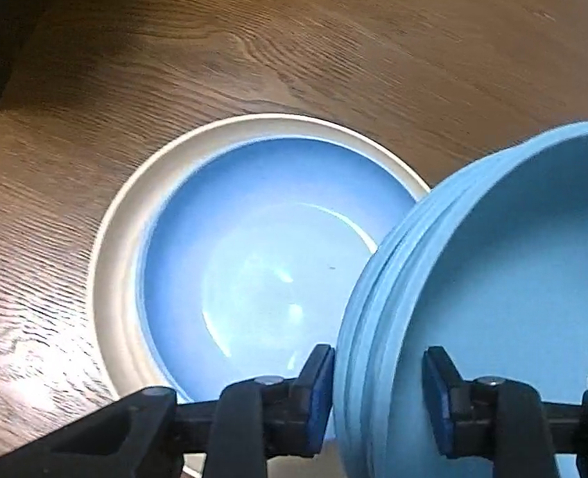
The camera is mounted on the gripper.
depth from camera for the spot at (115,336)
~23.7 centimetres
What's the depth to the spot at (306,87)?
~33.2 centimetres
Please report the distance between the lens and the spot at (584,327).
~17.9 centimetres
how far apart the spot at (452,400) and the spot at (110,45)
~30.8 centimetres
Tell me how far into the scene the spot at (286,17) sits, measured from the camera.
~34.9 centimetres
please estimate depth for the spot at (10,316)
~24.7 centimetres
